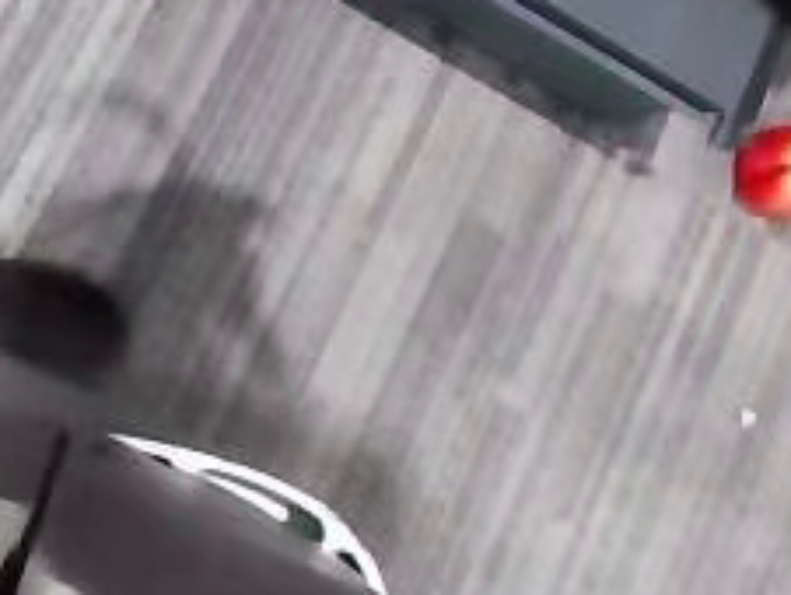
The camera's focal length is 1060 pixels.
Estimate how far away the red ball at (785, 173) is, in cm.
61.7
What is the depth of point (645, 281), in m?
0.64
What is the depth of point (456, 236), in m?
0.62
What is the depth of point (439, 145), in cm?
61.7
